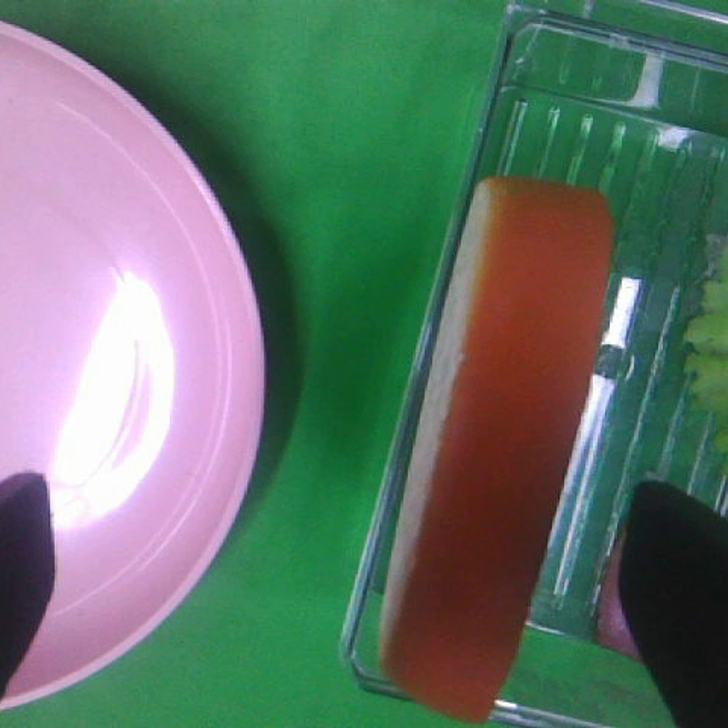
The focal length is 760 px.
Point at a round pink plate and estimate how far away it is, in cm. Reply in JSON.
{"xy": [58, 314], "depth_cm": 24.2}
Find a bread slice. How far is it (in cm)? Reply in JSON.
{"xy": [516, 345], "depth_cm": 11.9}
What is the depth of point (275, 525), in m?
0.25
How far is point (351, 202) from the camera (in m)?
0.24
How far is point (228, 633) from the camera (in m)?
0.25
